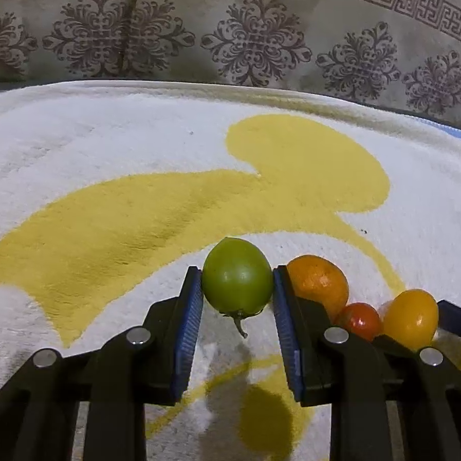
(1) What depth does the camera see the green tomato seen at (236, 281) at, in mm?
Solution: 112 mm
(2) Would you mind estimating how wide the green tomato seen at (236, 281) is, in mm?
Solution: 30 mm
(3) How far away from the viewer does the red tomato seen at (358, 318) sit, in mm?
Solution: 152 mm
